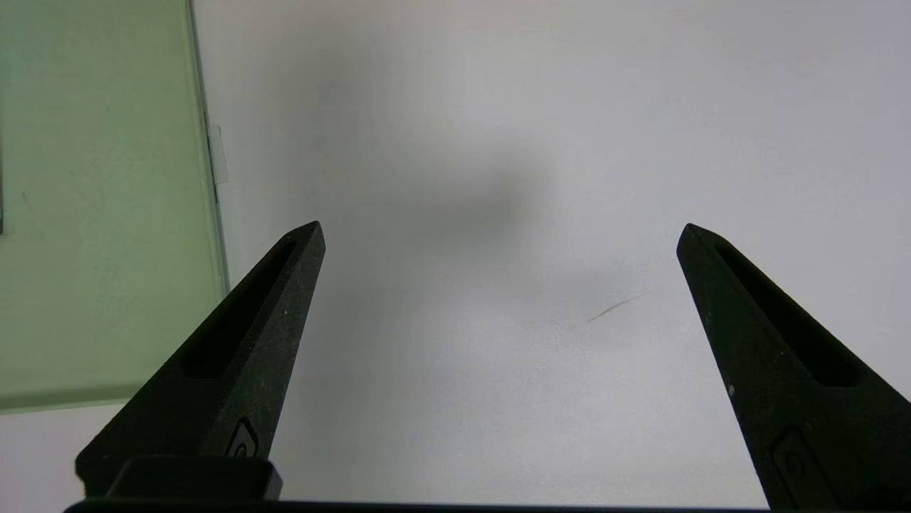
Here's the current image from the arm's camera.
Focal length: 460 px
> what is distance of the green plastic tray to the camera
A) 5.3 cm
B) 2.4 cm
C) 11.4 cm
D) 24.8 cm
D)
